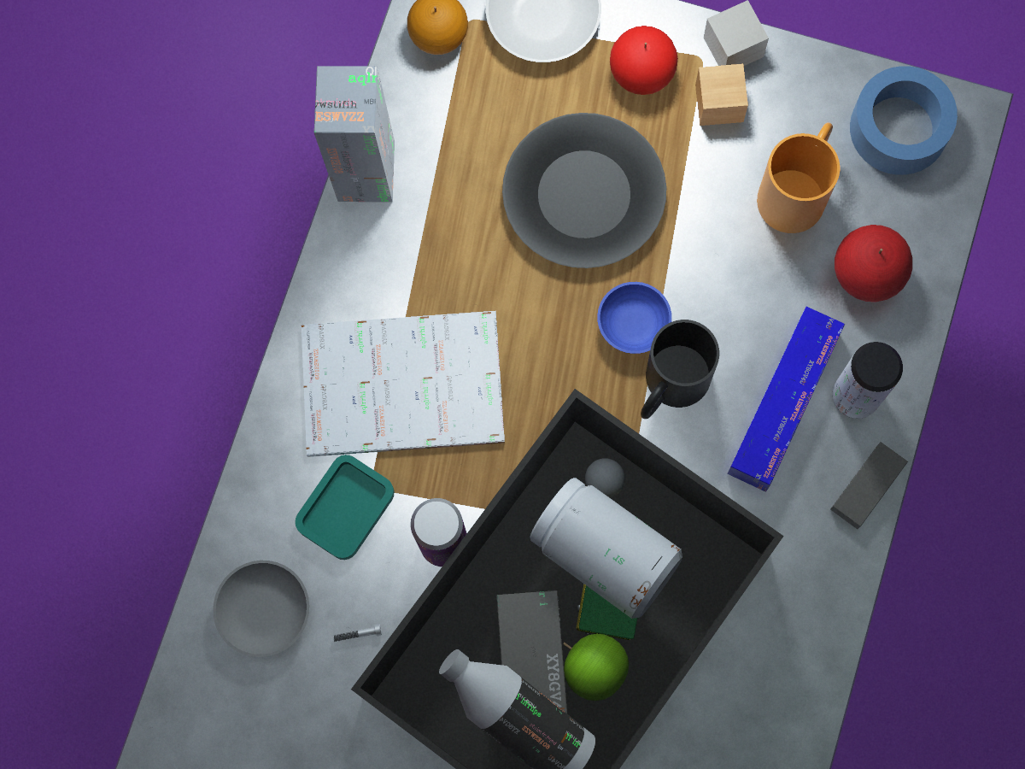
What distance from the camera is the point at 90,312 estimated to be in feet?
8.94

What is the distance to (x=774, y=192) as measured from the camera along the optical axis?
1.93 metres

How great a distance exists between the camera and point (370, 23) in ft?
9.27

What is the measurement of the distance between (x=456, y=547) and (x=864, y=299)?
0.52 m

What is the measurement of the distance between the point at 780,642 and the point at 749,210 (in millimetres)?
483

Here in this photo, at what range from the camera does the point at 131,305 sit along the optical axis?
2.73 meters

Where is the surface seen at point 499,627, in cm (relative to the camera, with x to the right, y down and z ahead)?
(-1.4, 24.9, 183.7)

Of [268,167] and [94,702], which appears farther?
[268,167]

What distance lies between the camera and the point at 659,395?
1.88m

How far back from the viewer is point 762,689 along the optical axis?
6.212 feet

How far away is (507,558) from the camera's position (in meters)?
1.93

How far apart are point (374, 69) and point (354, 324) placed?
0.975 ft

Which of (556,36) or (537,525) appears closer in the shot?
(537,525)

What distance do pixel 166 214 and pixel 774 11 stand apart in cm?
99.9

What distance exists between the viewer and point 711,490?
1.82 metres

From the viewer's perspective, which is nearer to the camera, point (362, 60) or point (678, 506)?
point (678, 506)

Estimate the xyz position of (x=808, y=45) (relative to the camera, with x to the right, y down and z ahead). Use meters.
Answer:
(0.340, -0.389, 2.063)

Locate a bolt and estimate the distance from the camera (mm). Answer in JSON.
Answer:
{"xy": [359, 633], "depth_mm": 1906}
